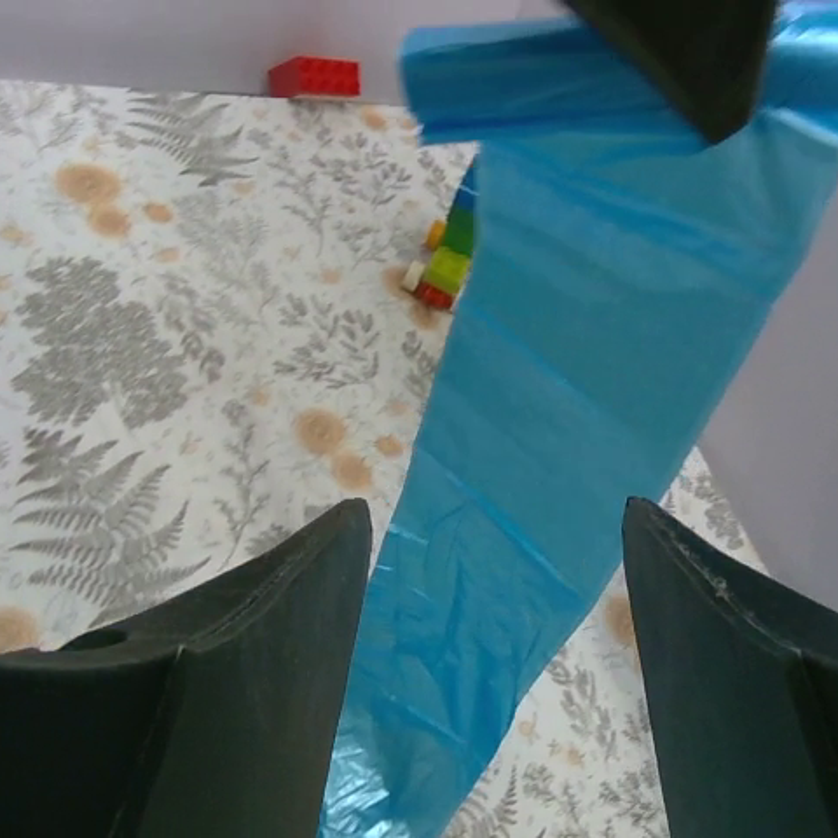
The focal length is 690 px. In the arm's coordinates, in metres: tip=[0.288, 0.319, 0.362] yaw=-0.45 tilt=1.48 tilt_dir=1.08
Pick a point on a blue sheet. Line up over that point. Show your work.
Blue sheet: at (638, 252)
Spot straight below the gripper: (264, 754)
Error right in the picture: about 0.038 m
Error up in the picture: about 0.086 m
Picture right, in the arm's axes = (cos(yaw), sin(yaw)) = (cos(-0.45), sin(-0.45)) = (0.900, -0.435)
Picture up, in the arm's axes = (-sin(yaw), cos(yaw)) = (0.435, 0.900)
Move = error right * picture right + error up * picture up = 0.038 * (0.900, -0.435) + 0.086 * (0.435, 0.900) = (0.072, 0.061) m
Goal = tip + move = (0.288, 0.319) + (0.072, 0.061) = (0.360, 0.380) m
Length of the move = sqrt(0.072^2 + 0.061^2) = 0.094 m
Lined up already (within 0.02 m)? 0.094 >= 0.02, so no
